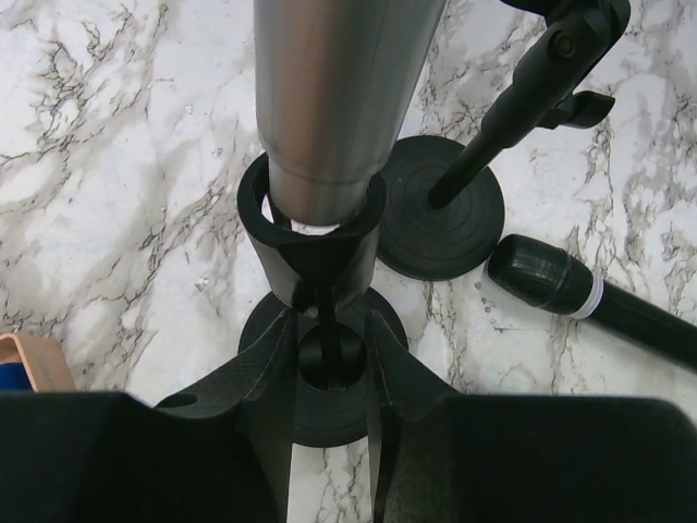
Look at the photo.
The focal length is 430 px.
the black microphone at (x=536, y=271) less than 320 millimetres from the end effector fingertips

Yep.

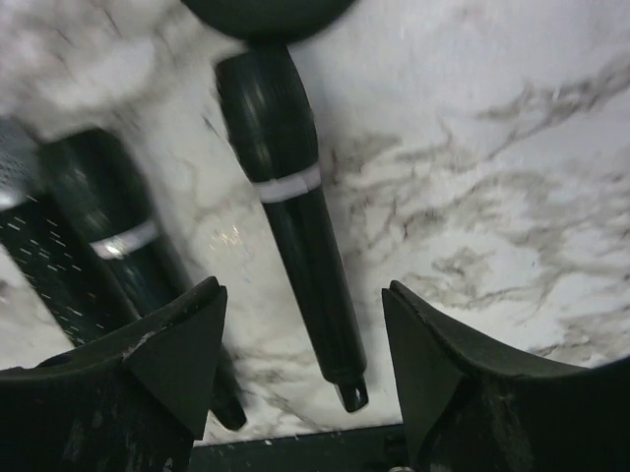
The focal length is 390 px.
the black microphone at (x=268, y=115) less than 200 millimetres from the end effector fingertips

Yep.

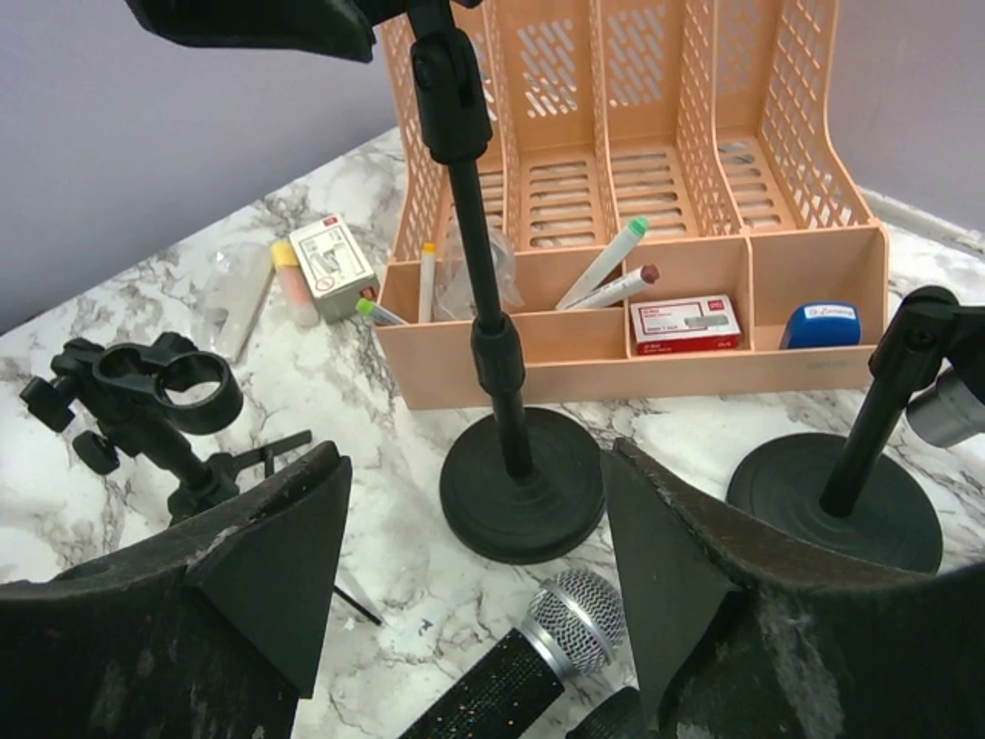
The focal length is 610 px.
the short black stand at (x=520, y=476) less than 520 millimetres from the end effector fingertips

Yep.

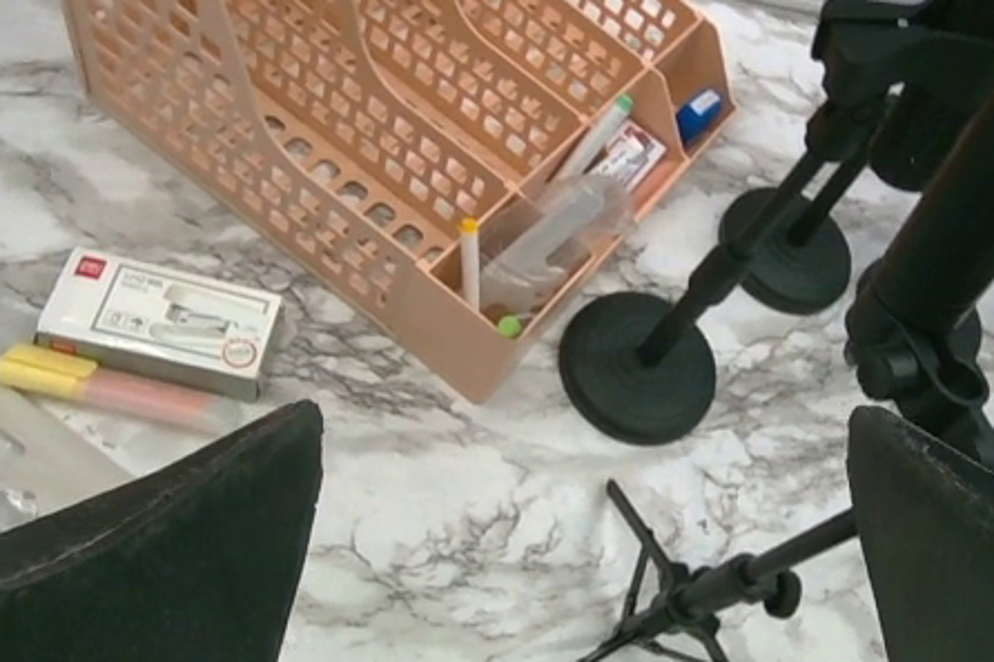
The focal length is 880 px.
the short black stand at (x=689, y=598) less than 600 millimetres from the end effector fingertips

Yep.

